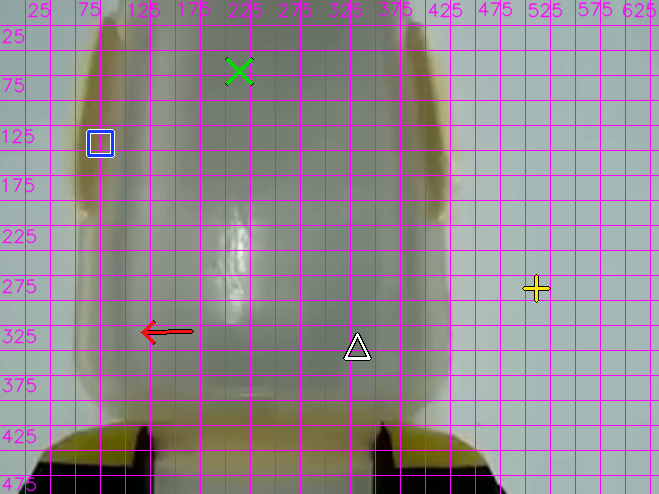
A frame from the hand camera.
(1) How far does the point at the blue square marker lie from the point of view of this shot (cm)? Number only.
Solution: 11.8
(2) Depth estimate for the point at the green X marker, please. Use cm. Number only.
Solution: 13.3
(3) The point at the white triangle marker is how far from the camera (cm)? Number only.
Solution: 12.6
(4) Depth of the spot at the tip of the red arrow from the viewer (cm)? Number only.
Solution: 11.8
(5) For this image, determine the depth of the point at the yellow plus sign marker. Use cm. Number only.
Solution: 15.5
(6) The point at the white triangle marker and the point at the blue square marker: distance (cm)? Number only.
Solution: 9.5
